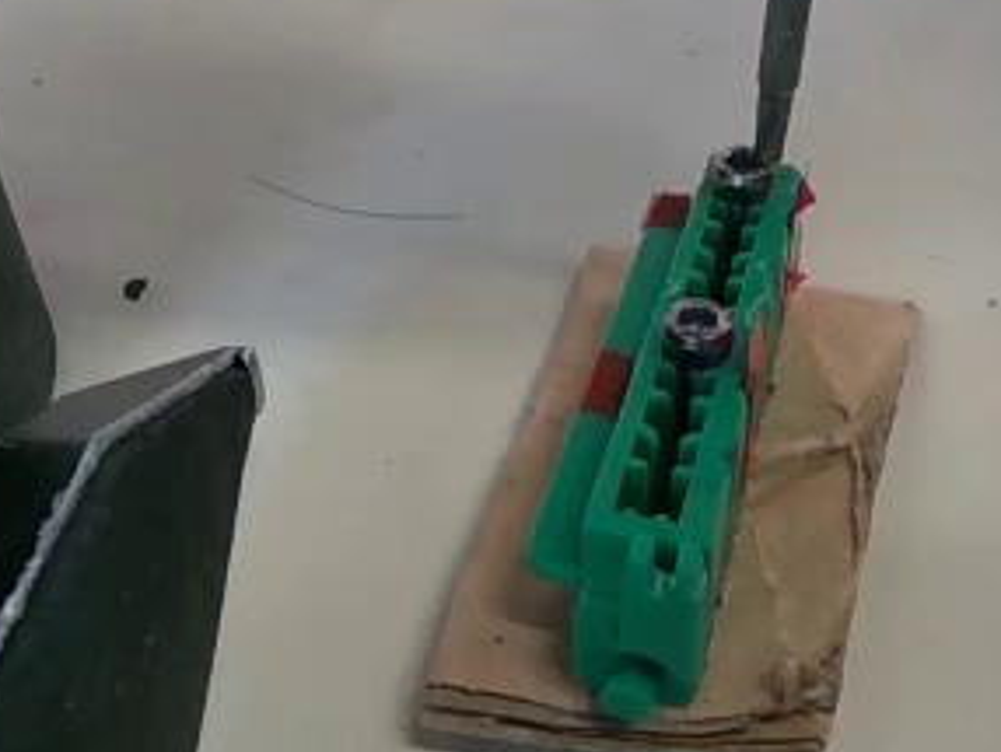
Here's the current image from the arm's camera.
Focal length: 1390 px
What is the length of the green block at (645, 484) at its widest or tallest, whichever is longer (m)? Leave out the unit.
0.043
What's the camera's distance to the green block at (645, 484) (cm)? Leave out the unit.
9.6
